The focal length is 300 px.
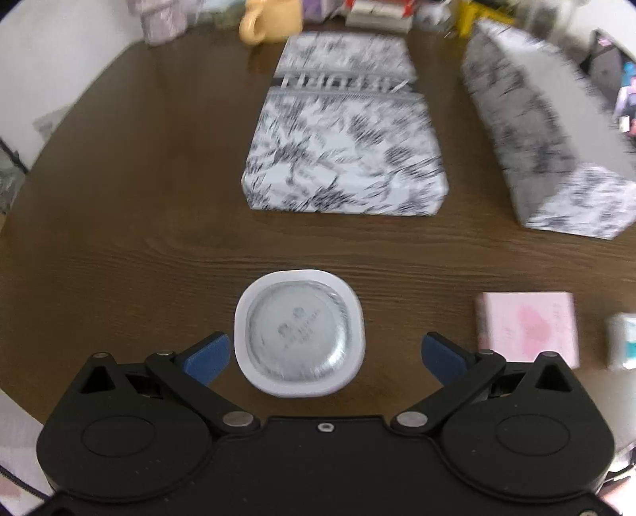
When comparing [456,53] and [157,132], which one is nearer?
[157,132]

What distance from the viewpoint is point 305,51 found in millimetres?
298

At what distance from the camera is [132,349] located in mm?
199

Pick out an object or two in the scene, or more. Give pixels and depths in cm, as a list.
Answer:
- silver lid (299, 334): 17.2 cm

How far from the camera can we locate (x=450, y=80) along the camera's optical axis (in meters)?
0.336

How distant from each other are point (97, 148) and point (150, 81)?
15.5 centimetres

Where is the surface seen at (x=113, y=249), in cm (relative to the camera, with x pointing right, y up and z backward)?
(-20.7, 1.2, -23.6)

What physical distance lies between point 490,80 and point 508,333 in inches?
10.99

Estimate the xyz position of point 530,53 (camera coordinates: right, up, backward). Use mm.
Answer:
(296, 302, -270)

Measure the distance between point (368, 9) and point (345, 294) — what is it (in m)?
0.493

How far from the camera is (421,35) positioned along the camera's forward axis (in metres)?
0.402

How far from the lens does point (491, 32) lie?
232mm

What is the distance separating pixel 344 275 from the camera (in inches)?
8.77

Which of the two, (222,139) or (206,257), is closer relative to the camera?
(206,257)

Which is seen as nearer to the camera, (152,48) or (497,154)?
(497,154)

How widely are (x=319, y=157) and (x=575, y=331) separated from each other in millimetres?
277

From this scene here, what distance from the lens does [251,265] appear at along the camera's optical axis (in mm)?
227

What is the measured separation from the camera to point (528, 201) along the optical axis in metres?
0.221
